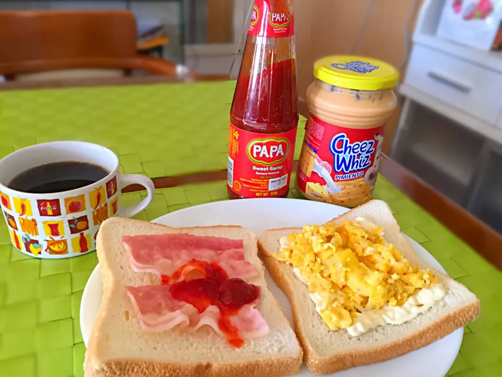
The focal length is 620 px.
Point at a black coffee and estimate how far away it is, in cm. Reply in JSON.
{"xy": [57, 177], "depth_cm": 46.2}
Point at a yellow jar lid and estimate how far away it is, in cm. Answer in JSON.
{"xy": [355, 73], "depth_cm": 47.4}
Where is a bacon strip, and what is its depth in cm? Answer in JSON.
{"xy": [189, 315], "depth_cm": 38.3}
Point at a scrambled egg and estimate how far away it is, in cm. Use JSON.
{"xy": [351, 270], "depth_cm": 40.4}
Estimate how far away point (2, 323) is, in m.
0.40
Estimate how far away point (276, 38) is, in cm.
47.7
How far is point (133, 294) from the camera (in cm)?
39.1
